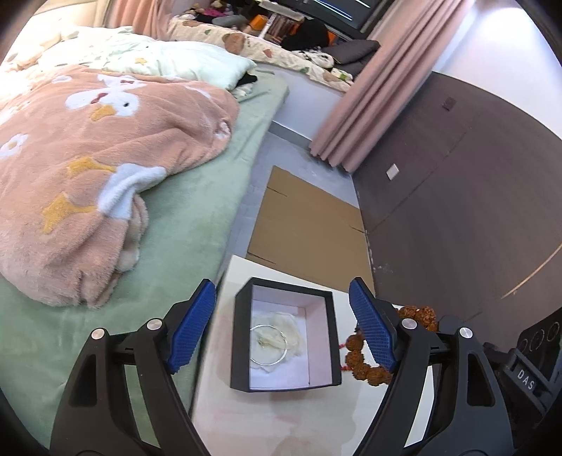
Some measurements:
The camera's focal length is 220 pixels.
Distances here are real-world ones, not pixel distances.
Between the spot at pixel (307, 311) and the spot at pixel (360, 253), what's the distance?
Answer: 39.2in
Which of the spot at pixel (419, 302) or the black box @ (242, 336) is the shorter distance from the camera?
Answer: The black box @ (242, 336)
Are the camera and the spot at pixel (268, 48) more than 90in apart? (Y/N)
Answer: N
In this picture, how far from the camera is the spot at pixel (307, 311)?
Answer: 10.8in
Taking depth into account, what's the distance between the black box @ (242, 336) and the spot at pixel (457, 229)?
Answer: 36.6in
